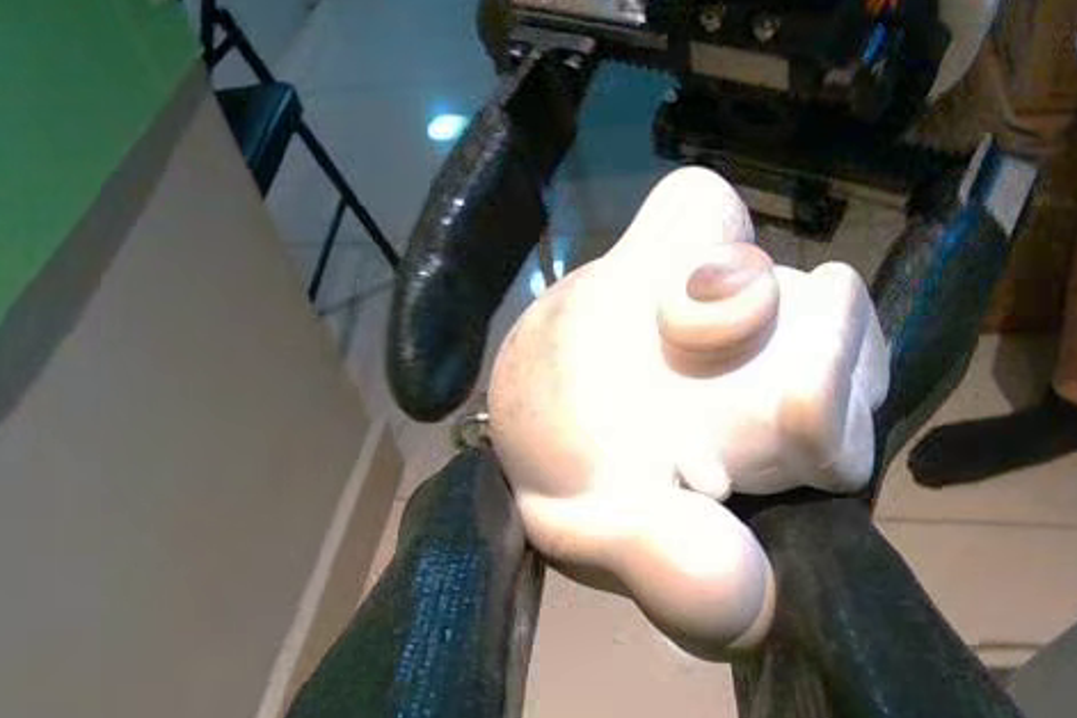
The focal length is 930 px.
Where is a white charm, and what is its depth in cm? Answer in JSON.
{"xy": [677, 392], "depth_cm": 8.4}
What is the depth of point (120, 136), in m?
0.700
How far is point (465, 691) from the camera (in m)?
0.064
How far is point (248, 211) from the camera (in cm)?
89.1
